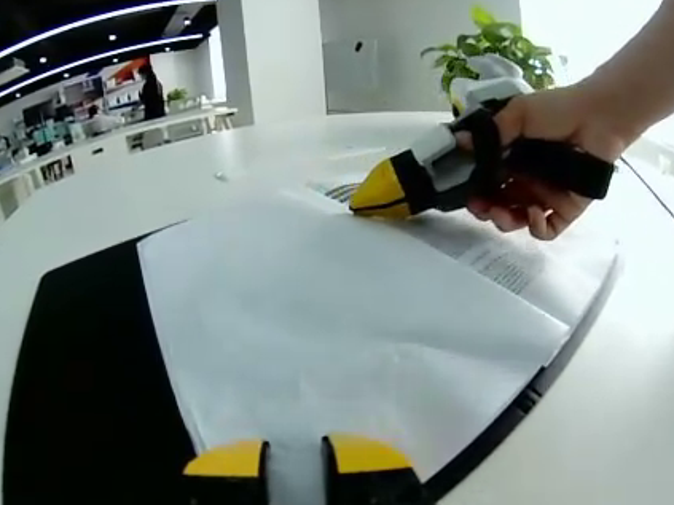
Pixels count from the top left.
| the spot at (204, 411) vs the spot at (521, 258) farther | the spot at (521, 258) |
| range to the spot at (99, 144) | 172.0 cm |
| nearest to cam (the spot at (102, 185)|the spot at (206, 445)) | the spot at (206, 445) |
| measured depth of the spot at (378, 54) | 289.3 cm |
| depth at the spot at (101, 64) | 466.5 cm |
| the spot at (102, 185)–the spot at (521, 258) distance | 66.9 cm |
